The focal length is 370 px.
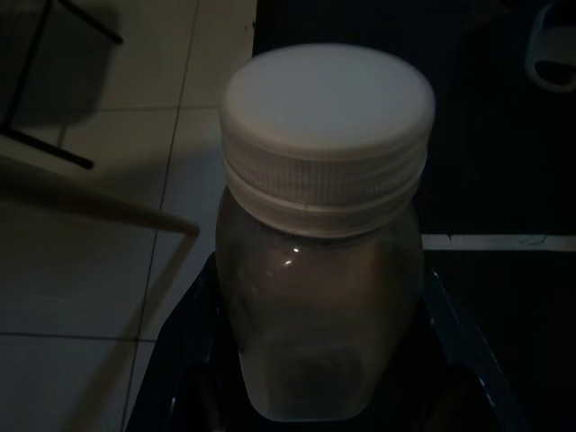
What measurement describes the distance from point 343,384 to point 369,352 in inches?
0.51

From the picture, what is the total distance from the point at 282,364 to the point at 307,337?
0.012 metres

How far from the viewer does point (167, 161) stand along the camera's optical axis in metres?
0.909

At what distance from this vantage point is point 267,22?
103.5 centimetres

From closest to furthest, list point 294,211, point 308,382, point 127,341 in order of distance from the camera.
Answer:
point 294,211 → point 308,382 → point 127,341

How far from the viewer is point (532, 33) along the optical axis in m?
0.952

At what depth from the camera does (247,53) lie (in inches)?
39.61

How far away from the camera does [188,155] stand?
2.985 ft

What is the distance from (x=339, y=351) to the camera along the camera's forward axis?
0.235 feet

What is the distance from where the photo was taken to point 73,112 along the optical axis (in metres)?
0.975

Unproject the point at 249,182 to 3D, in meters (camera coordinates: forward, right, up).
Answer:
(0.057, -0.006, 0.005)

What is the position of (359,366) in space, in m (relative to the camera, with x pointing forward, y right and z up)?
(0.077, 0.014, -0.032)

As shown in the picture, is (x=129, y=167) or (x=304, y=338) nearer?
(x=304, y=338)

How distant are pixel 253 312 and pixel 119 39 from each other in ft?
3.967

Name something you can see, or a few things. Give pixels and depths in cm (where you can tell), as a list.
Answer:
- white screw cap [328,118]: 5.5 cm
- clear bottle [319,271]

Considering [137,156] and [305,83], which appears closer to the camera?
[305,83]

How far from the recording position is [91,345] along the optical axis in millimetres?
820

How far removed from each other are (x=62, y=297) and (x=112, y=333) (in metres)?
0.151
